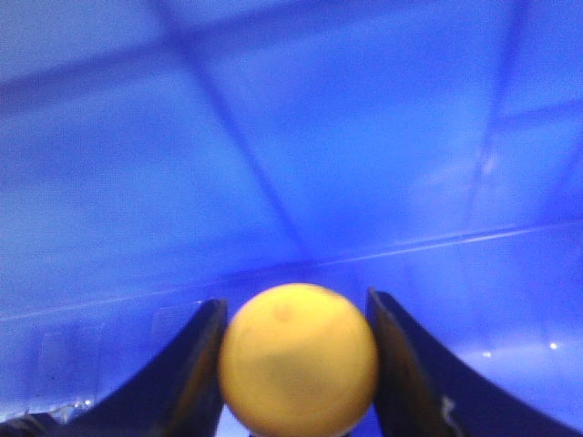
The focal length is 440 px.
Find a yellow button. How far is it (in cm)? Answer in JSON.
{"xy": [298, 360], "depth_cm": 9.4}
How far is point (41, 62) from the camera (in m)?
0.088
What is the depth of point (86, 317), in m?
0.200
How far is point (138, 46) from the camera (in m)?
0.087
